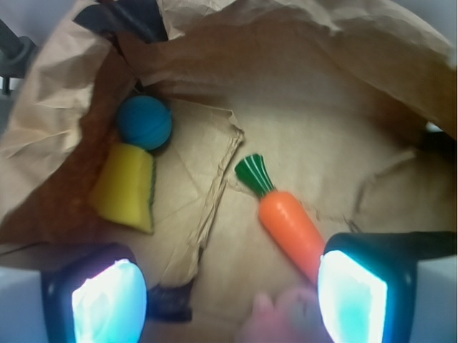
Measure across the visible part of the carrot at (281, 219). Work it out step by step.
Real size: about 3.0 cm
Endpoints: (267, 231), (300, 204)
Size in pixels = sqrt((300 - 267)^2 + (231 - 204)^2) = 43 px
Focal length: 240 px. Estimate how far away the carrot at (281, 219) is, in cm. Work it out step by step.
Distance from the camera = focal length * real size / size in pixels = 240 * 3.0 / 43 = 16.7 cm
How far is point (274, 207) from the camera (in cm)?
16.6
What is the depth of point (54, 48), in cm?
9.3
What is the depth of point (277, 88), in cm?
18.9
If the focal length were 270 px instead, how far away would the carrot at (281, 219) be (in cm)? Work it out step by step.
Distance from the camera = focal length * real size / size in pixels = 270 * 3.0 / 43 = 18.8 cm
